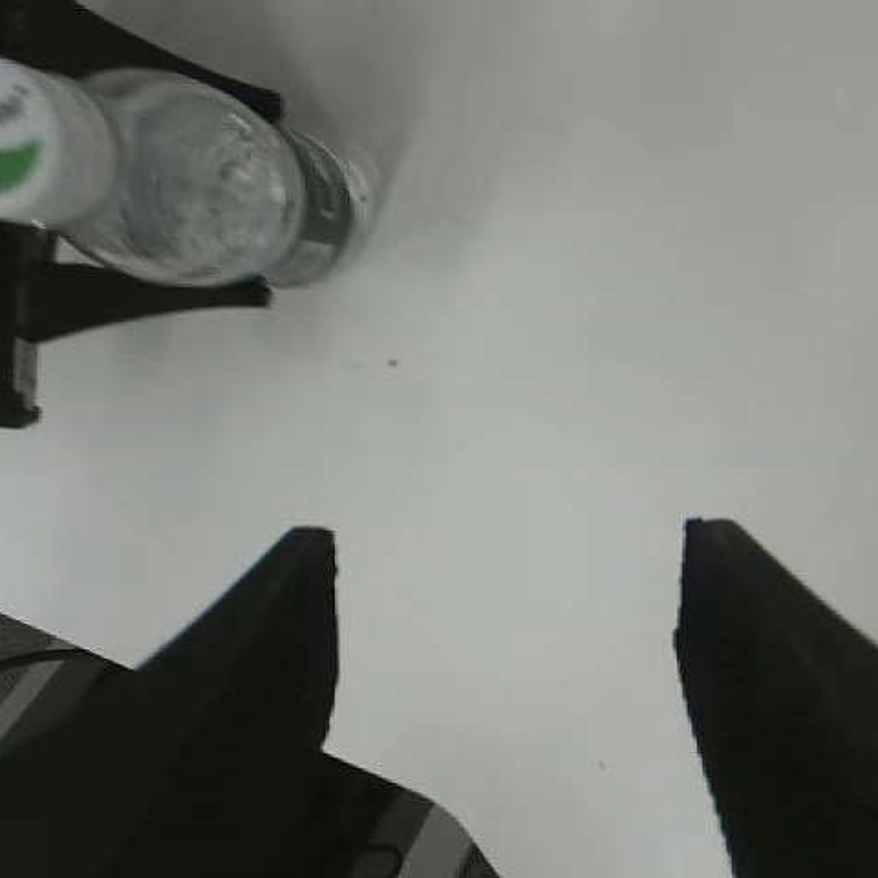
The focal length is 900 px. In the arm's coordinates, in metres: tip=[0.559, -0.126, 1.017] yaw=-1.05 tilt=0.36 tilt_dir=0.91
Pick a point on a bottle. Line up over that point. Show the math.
Bottle: at (145, 165)
Spot straight below the gripper: (583, 413)
Offset right in the image ≈ -0.103 m
Offset up in the image ≈ 0.075 m
Image right, in the arm's axes = (cos(yaw), sin(yaw)) = (cos(-1.05), sin(-1.05)) = (0.498, -0.867)
Image up, in the arm's axes = (-sin(yaw), cos(yaw)) = (0.867, 0.498)
Move = offset right · image right + offset up · image up = -0.103 · (0.498, -0.867) + 0.075 · (0.867, 0.498) = (0.014, 0.127) m
Goal = tip + move = (0.559, -0.126) + (0.014, 0.127) = (0.573, 0.001) m
Distance to move = √(0.014² + 0.127²) = 0.128 m
Lined up before moving (within 0.02 m)? 0.128 ≥ 0.02, so no
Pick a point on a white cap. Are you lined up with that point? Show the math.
White cap: at (21, 141)
Spot straight below the gripper: (583, 413)
Offset right in the image ≈ -0.107 m
Offset up in the image ≈ 0.073 m
Image right, in the arm's axes = (cos(yaw), sin(yaw)) = (cos(-1.05), sin(-1.05)) = (0.498, -0.867)
Image up, in the arm's axes = (-sin(yaw), cos(yaw)) = (0.867, 0.498)
Move = offset right · image right + offset up · image up = -0.107 · (0.498, -0.867) + 0.073 · (0.867, 0.498) = (0.010, 0.129) m
Goal = tip + move = (0.559, -0.126) + (0.010, 0.129) = (0.569, 0.003) m
Distance to move = √(0.010² + 0.129²) = 0.129 m
Lined up (within 0.02 m)? 0.129 ≥ 0.02, so no
